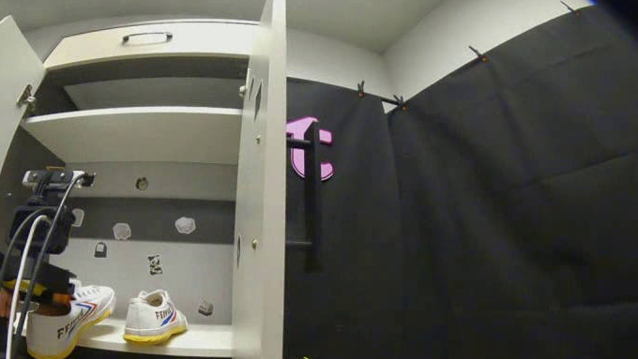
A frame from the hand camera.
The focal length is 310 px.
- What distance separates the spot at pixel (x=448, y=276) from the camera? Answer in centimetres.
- 89.1 cm
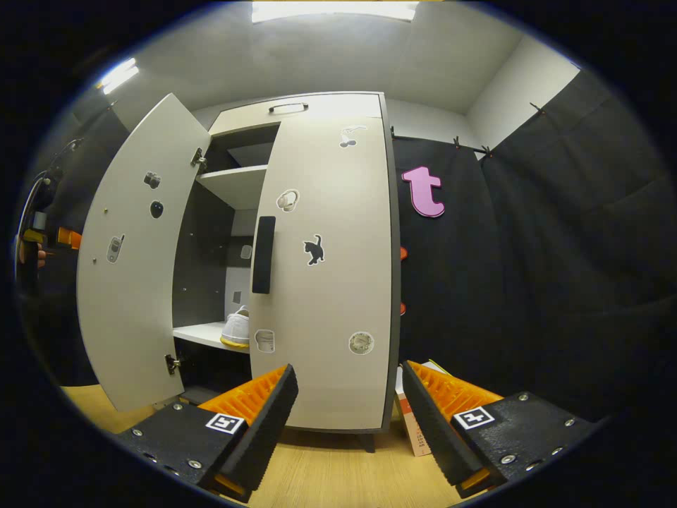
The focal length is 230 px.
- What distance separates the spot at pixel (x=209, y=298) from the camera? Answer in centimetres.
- 62.0 cm
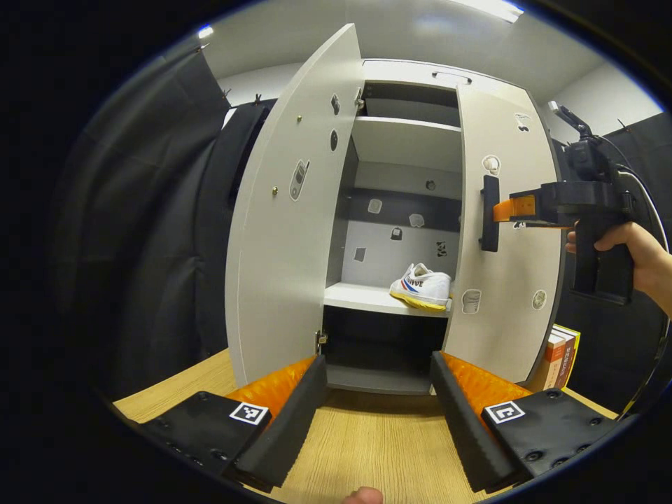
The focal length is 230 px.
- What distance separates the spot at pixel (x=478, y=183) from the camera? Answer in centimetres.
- 31.1 cm
